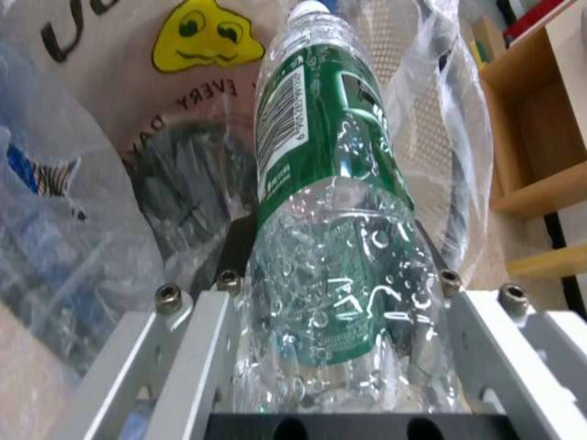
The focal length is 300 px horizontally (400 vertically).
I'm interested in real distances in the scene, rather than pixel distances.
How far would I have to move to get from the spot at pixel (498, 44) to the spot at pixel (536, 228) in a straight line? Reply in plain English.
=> Somewhere around 657 mm.
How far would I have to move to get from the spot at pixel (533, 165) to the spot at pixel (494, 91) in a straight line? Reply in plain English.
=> Somewhere around 261 mm.
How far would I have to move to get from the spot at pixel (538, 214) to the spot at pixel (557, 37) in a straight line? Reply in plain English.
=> Somewhere around 487 mm.
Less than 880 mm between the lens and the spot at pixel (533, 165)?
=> No
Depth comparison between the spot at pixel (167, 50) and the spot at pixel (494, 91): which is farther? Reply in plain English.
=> It would be the spot at pixel (494, 91).
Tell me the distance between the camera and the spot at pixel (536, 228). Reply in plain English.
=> Depth: 1214 mm.
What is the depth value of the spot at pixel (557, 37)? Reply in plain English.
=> Maybe 926 mm.
